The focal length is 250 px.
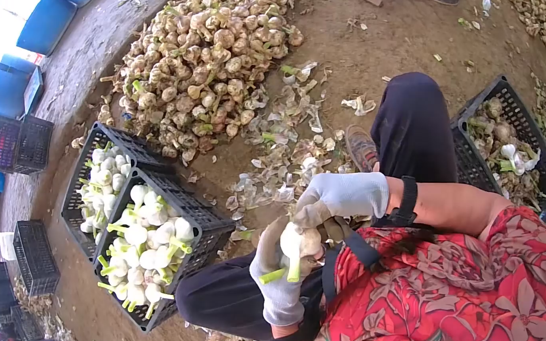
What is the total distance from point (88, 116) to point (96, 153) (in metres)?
0.542

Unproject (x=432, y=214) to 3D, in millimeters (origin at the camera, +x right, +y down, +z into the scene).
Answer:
(205, 55, 263)

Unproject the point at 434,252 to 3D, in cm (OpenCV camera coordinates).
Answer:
(19.9, 9.8, 24.0)

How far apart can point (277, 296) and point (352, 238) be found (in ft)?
0.708

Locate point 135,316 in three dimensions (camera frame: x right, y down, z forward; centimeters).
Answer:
(-42.5, 44.5, 56.7)

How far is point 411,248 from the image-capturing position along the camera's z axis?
290mm

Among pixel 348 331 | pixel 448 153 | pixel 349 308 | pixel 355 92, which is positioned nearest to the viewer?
pixel 348 331

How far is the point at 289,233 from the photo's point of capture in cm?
29.5

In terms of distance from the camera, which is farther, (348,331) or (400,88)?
(400,88)

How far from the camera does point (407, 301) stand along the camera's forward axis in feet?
0.657

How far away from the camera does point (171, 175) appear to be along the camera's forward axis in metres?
0.780

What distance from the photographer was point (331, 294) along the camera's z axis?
15.02 inches

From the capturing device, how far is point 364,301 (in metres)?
0.262

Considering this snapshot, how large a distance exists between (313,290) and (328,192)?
23.8 cm

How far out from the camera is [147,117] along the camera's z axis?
2.577ft

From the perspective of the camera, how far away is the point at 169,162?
836mm

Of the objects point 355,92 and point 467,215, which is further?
point 355,92

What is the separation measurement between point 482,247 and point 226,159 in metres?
0.731

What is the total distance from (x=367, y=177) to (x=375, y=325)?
0.573 feet

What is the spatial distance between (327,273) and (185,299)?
266mm

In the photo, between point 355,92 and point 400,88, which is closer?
point 400,88

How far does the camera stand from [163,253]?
530mm

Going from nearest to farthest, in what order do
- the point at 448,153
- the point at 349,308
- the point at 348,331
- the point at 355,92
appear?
1. the point at 348,331
2. the point at 349,308
3. the point at 448,153
4. the point at 355,92
